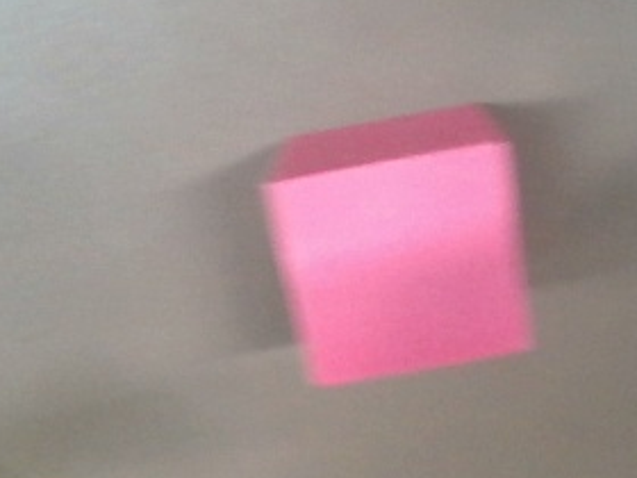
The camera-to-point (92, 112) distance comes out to 28 cm.
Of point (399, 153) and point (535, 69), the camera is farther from point (535, 69).
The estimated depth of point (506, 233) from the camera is 23 cm.
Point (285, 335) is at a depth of 31 cm.
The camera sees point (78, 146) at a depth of 29 cm.
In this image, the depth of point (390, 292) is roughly 24 cm.
